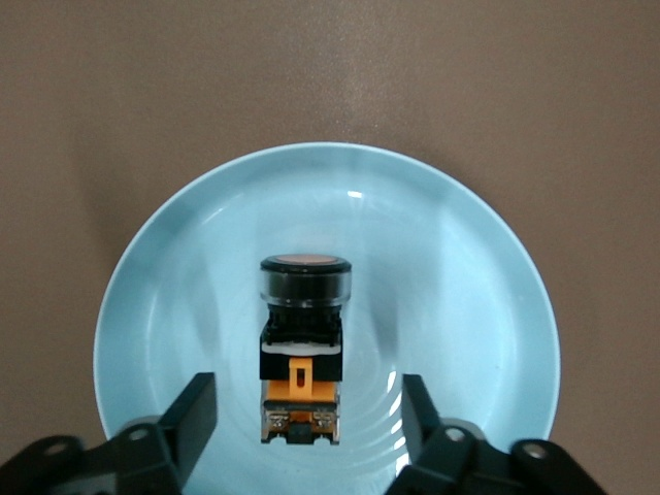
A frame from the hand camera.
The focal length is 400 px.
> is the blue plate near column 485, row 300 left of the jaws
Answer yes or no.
no
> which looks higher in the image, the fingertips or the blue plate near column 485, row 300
the blue plate near column 485, row 300
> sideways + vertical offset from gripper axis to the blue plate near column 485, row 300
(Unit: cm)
right: 7.4 centimeters / up: 4.1 centimeters
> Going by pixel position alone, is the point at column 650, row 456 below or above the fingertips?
below
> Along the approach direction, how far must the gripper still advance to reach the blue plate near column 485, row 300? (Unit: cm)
0.7 centimeters
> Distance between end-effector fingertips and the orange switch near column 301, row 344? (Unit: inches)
1.6 inches
